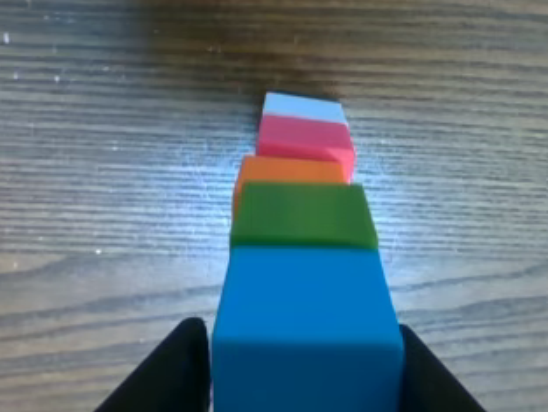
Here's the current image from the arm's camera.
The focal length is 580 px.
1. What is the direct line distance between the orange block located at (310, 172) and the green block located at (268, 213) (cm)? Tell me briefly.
Somewhere around 2.6 cm.
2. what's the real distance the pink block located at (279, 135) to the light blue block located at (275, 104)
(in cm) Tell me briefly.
Around 3.3 cm.
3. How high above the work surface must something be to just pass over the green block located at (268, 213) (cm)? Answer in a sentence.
Its top is 10.3 cm up.
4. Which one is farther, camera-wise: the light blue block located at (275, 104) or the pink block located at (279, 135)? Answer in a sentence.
I'd go with the light blue block.
